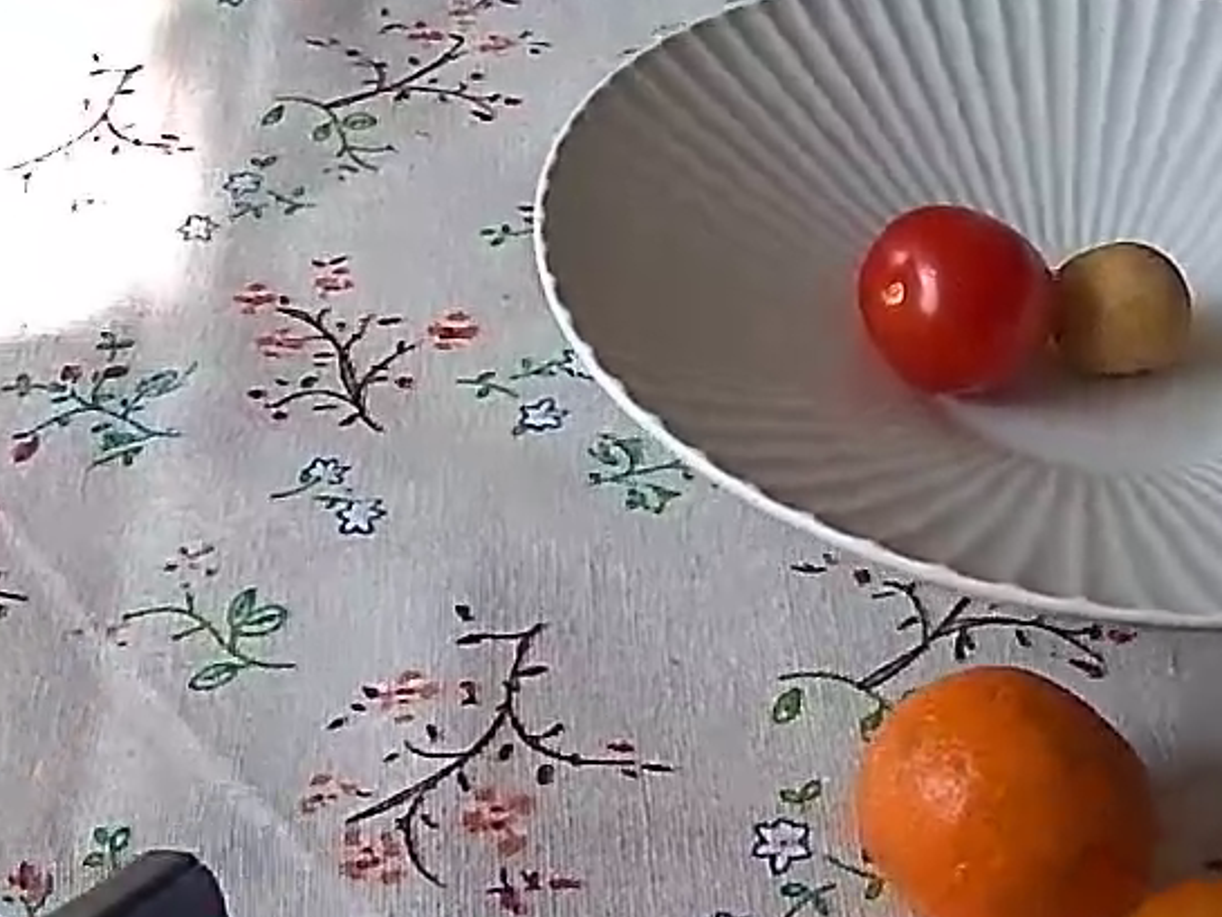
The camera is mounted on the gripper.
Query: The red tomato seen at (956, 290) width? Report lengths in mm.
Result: 36
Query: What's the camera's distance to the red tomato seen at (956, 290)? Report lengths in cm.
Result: 30.0
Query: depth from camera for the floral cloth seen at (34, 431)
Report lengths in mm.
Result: 305
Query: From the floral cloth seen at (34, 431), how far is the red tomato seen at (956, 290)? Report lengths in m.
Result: 0.179
